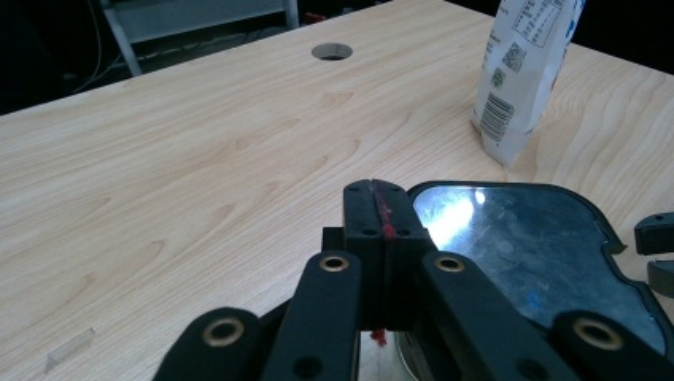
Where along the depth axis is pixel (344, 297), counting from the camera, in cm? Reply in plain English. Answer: It's about 6 centimeters away.
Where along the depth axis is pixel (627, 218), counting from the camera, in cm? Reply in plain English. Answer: It's about 23 centimeters away.
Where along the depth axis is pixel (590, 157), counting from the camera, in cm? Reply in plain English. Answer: It's about 28 centimeters away.
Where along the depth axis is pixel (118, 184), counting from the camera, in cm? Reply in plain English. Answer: It's about 25 centimeters away.
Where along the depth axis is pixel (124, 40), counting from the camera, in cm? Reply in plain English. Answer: It's about 128 centimeters away.
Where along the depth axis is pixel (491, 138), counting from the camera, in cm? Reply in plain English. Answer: It's about 27 centimeters away.
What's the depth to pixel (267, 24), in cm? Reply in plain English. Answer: I'd estimate 160 centimeters.
